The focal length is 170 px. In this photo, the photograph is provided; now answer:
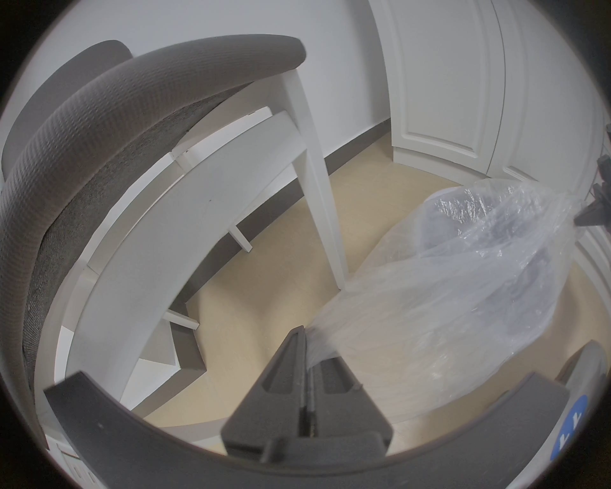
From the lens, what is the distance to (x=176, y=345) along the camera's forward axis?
1.087 feet

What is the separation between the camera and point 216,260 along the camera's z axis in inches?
21.29

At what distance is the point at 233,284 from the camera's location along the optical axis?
1.676 ft

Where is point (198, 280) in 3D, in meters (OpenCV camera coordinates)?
(-0.386, 0.129, 0.525)

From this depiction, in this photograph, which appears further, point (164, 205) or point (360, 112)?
point (360, 112)

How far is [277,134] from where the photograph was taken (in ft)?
0.361

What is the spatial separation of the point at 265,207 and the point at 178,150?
361 mm

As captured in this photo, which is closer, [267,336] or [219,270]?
[267,336]

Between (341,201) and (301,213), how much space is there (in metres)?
0.159

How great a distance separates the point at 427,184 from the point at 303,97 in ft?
2.119

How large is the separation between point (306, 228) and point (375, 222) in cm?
23.0

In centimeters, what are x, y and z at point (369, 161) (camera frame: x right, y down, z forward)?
(31.5, -41.3, 72.7)

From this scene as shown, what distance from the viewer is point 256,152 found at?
0.101 meters

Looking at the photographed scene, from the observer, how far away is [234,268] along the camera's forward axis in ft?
1.806

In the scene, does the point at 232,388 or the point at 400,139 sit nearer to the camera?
the point at 232,388

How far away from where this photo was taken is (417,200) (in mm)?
499

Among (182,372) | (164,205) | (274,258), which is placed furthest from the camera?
(274,258)

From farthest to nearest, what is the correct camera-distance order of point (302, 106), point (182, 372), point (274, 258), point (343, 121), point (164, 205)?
point (343, 121) > point (274, 258) > point (182, 372) > point (302, 106) > point (164, 205)

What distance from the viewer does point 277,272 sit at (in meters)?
0.489

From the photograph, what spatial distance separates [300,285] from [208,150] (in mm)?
462

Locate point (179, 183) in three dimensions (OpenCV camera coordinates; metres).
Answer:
(-0.063, -0.030, 0.066)

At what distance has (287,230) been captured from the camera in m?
0.588

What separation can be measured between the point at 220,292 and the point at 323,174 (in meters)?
0.513
